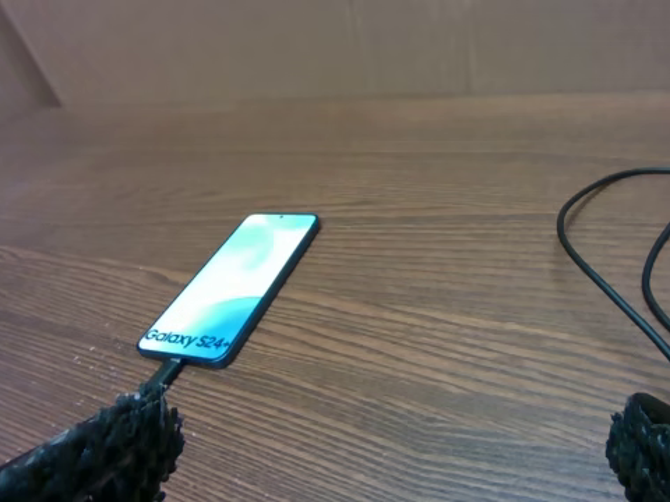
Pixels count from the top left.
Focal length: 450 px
(1) Are the gripper fingertips closer than 0.15m to the phone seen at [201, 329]? Answer yes or no.
Solution: No.
